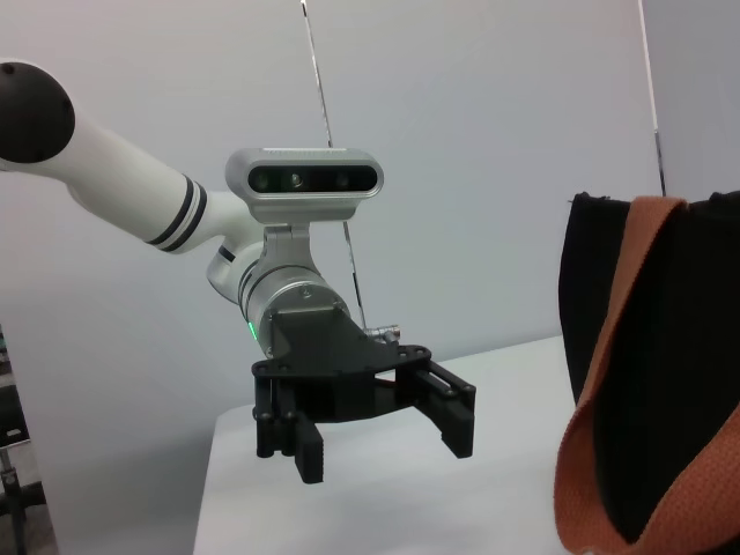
(1) I'm wondering how far the spot at column 1, row 287 is from the spot at column 680, row 56. I need it in millimetres.
Solution: Approximately 829 millimetres.
(2) Between the spot at column 310, row 511 and the spot at column 508, row 200, what's closest to the camera?
Solution: The spot at column 310, row 511.
(3) In this image, is the spot at column 60, row 230 over 2000 millimetres away from the camera?
Solution: Nope.
(4) What's the camera depth reading for the spot at column 692, row 96? I need it in millimetres.
Solution: Approximately 842 millimetres.
(5) Need depth of the spot at column 680, row 56 from the camera. I need it in millimetres.
Solution: Approximately 843 millimetres.
